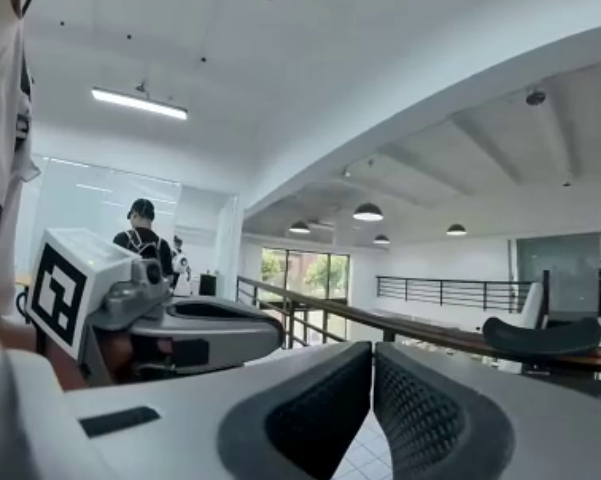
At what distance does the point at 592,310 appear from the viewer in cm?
289.1

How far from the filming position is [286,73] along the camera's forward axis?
2.869 meters

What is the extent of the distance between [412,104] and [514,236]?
594.9 cm

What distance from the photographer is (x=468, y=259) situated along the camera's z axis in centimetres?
575.8

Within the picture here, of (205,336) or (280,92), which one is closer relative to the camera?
(205,336)

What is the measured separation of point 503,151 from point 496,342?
16.148 feet

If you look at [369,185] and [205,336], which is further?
[369,185]

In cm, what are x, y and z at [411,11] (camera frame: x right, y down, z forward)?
(67.9, -168.4, 120.6)

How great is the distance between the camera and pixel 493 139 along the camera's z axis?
3211mm

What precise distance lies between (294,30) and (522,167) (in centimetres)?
529.0

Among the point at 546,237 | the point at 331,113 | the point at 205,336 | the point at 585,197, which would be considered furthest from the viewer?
the point at 546,237

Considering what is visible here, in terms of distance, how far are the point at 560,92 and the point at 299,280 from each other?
7.552 meters

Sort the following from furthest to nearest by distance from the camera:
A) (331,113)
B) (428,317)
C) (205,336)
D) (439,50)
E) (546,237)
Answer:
(428,317), (546,237), (331,113), (439,50), (205,336)

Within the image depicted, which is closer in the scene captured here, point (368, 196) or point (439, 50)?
point (439, 50)

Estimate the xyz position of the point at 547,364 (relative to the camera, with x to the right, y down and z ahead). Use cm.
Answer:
(73.6, 42.5, 45.4)

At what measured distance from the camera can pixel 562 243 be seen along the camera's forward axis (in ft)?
12.089

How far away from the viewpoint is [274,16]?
2.053 meters

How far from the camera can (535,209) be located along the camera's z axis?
13.430 feet

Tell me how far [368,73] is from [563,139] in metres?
3.952

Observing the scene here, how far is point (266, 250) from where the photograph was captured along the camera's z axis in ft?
23.743

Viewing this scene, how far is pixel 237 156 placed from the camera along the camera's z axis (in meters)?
4.109

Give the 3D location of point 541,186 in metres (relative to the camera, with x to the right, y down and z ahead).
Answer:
(5.810, -1.309, 3.917)

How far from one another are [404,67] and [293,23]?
170.9 cm
